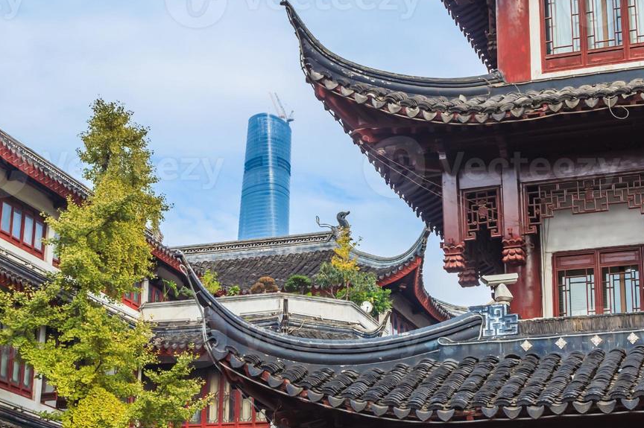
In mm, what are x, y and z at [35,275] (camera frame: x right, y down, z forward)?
(-7166, 1552, 30914)

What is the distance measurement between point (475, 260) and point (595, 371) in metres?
3.53

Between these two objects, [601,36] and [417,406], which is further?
[601,36]

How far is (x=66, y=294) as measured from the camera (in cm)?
2442

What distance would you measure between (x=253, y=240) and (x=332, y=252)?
359 cm

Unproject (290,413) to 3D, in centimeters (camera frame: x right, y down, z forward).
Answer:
(-33, 204, 1279)

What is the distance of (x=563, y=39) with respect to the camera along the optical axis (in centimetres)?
1583

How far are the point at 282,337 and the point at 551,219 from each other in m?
3.91

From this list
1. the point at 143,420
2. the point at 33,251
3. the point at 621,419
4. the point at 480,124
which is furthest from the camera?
the point at 33,251

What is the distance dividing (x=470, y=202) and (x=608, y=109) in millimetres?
2015

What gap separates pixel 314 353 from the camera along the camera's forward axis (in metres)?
13.2

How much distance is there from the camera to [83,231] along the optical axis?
78.9 ft

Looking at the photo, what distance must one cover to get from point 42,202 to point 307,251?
977 cm

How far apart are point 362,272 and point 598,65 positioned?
70.5 feet

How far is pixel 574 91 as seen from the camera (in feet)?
46.7

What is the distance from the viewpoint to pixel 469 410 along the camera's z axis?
38.7 ft

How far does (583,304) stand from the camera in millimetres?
14808

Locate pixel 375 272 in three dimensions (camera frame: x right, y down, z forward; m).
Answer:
(1.56, 1.71, 36.95)

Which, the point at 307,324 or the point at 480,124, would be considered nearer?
the point at 480,124

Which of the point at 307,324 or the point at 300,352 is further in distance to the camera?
the point at 307,324

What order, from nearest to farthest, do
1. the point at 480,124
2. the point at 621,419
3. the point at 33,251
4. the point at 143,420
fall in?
the point at 621,419 → the point at 480,124 → the point at 143,420 → the point at 33,251

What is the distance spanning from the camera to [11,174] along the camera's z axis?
103 feet

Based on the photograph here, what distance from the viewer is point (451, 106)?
47.4 feet
